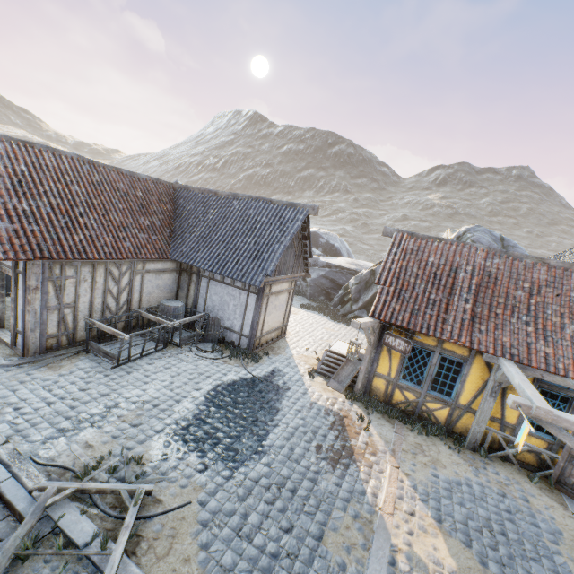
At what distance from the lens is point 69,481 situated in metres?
5.08

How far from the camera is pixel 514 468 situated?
25.9ft

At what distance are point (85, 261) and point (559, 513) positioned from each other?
14034 mm

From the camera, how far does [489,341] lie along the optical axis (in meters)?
7.99

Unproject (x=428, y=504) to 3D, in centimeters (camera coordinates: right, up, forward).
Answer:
(304, -468, 618)

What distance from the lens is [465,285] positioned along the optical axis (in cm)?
895

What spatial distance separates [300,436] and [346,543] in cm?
257

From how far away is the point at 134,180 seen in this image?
39.8ft

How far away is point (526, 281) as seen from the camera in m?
8.84

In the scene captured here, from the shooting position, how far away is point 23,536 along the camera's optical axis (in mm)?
3855

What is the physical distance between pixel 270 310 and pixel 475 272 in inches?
289

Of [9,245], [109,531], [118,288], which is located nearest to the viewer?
[109,531]

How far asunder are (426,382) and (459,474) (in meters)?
2.42

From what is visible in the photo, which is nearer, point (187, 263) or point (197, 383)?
point (197, 383)

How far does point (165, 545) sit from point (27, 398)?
5009 mm

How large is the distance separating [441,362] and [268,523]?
21.1 feet

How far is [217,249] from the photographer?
36.7ft

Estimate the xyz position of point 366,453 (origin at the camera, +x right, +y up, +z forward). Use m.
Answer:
(2.02, -4.23, 7.30)

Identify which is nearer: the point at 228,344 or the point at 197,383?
the point at 197,383

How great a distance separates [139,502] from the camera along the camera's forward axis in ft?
15.7

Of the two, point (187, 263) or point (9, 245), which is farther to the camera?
point (187, 263)

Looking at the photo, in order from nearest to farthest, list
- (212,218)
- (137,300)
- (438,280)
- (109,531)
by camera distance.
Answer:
(109,531) → (438,280) → (137,300) → (212,218)

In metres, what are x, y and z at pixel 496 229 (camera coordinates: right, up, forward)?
(54.59, 15.08, 74.81)
